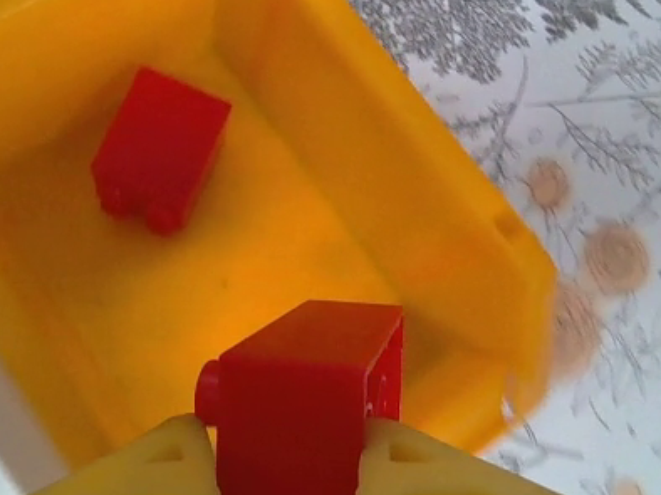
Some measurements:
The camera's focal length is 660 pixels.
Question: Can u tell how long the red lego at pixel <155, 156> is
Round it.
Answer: 5 centimeters

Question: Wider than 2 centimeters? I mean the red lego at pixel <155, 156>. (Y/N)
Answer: Y

